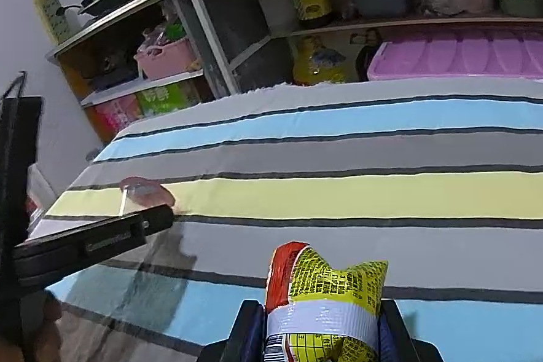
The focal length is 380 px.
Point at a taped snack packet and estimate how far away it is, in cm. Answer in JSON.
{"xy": [325, 327], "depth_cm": 9.7}
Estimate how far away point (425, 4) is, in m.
0.91
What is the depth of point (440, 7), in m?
0.88
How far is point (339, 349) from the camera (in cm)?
9.6
